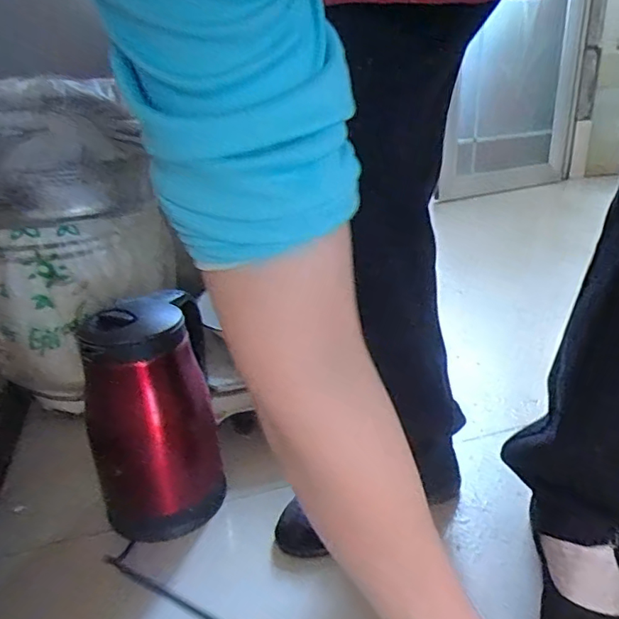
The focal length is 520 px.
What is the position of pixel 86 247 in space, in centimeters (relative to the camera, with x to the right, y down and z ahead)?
(-29.8, -8.3, 69.9)

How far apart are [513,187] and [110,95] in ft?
7.86

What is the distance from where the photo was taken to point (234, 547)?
602mm

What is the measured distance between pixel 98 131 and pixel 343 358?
51.3 cm

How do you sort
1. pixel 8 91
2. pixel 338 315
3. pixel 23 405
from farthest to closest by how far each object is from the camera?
pixel 23 405
pixel 8 91
pixel 338 315

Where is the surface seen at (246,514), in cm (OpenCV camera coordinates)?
(-7.8, 25.3, 64.3)

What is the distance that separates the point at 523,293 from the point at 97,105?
2.39 metres

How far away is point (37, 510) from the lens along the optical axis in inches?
26.10

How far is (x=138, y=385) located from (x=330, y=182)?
40.5 centimetres

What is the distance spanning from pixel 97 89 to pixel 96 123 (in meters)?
0.04

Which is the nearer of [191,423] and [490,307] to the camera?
[191,423]

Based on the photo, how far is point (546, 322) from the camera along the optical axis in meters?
2.55

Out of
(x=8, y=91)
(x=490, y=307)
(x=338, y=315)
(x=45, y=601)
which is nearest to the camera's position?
(x=338, y=315)

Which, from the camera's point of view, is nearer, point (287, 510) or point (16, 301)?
point (287, 510)

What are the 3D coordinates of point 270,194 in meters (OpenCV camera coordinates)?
(-0.016, -0.046, 0.211)

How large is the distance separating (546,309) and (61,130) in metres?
2.48

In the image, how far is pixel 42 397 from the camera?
78.2cm

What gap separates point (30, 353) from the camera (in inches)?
27.76

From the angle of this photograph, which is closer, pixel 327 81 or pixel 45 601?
pixel 327 81

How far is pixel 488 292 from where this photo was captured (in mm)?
2510

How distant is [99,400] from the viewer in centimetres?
55.0

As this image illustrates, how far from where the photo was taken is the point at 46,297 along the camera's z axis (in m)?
0.71

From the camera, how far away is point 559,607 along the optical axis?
474 millimetres
